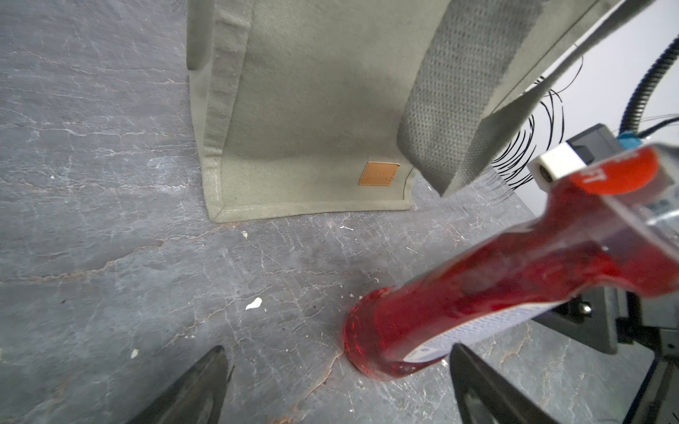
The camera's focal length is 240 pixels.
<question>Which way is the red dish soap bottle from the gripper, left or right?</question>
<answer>Hmm, right.</answer>
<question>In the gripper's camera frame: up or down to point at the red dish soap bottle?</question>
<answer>Move up in the image.</answer>
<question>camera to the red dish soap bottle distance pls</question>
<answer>Maybe 74 mm.</answer>
